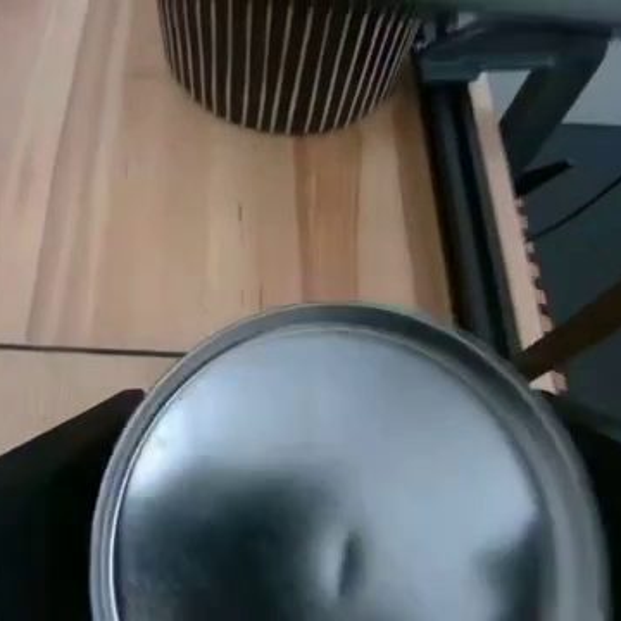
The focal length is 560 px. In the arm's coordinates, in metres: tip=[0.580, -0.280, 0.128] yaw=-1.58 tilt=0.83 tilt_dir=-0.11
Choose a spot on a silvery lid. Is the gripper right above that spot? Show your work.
Silvery lid: pixel (344, 466)
Going straight down, the gripper lands at: (347, 407)
Error right in the picture ≈ -0.006 m
Error up in the picture ≈ -0.017 m
Picture right, in the arm's axes = (cos(yaw), sin(yaw)) = (cos(-1.58), sin(-1.58)) = (-0.009, -1.000)
Picture up, in the arm's axes = (-sin(yaw), cos(yaw)) = (1.000, -0.009)
Move = error right × picture right + error up × picture up = -0.006 × (-0.009, -1.000) + (-0.017) × (1.000, -0.009) = (-0.017, 0.006) m
Goal = tip + move = (0.580, -0.280) + (-0.017, 0.006) = (0.563, -0.274) m
Length of the move = √((-0.017)² + 0.006²) = 0.018 m
Lined up (within 0.02 m)? 0.018 < 0.02, so yes
